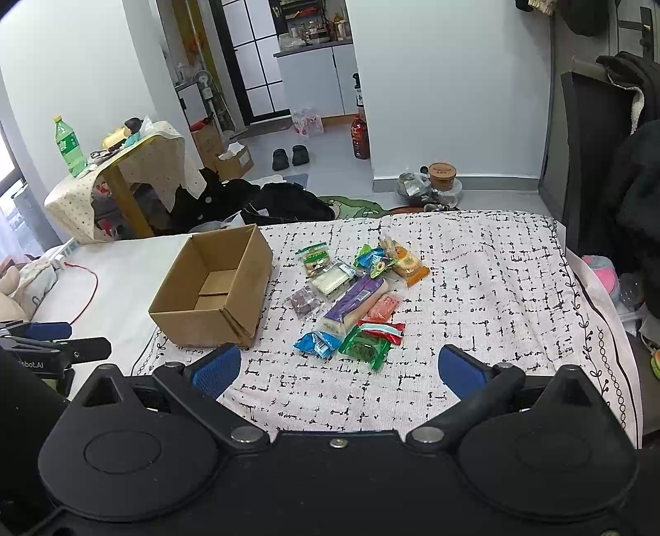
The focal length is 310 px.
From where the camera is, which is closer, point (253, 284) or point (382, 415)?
point (382, 415)

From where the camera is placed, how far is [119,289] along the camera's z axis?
64.7 cm

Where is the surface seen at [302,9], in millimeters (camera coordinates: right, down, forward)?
(-338, -2427, 2065)

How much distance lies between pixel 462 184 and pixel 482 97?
0.475m

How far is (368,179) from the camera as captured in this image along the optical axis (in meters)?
1.707

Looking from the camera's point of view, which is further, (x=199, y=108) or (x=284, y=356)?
(x=199, y=108)

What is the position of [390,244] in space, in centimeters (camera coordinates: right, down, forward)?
(8.6, -4.4, 50.2)

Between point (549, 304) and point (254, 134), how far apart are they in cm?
308.0

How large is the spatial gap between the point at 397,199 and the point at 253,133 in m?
2.074

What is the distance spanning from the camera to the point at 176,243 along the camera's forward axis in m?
0.734

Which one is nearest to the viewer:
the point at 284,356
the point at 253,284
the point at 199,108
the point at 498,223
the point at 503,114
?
the point at 284,356

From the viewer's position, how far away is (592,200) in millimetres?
360

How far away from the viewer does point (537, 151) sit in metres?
1.247

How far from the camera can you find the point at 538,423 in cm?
5.2

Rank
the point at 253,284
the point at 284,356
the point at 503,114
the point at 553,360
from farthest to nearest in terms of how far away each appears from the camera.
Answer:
the point at 503,114
the point at 253,284
the point at 284,356
the point at 553,360

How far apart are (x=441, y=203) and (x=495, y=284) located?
3.527 feet

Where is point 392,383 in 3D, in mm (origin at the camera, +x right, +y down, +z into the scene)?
(69, 144, 372)

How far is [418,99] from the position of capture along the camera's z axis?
124.5 cm

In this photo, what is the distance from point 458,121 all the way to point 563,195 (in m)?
0.617

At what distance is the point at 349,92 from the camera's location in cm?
229.9

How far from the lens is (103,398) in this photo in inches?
2.59

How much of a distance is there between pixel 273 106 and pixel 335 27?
1214mm

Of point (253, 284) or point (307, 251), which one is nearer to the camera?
point (253, 284)
